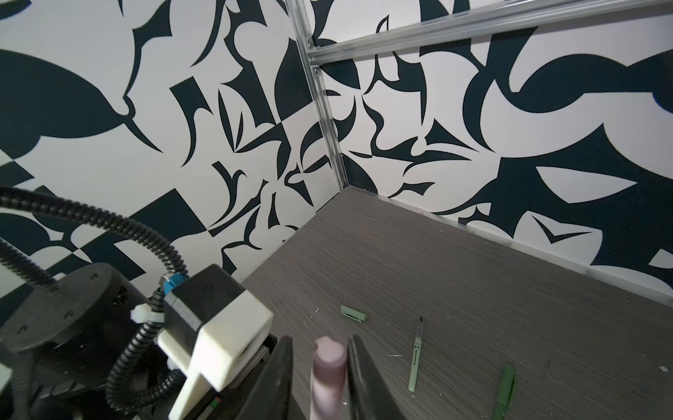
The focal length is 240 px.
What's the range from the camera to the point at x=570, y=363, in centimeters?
approx. 35.8 cm
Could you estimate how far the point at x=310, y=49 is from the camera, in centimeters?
approx. 64.1 cm
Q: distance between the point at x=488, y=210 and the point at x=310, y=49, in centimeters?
approx. 59.5 cm
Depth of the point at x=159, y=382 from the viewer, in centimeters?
approx. 16.1 cm
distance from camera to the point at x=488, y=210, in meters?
approx. 0.550 m
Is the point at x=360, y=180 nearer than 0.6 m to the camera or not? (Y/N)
N
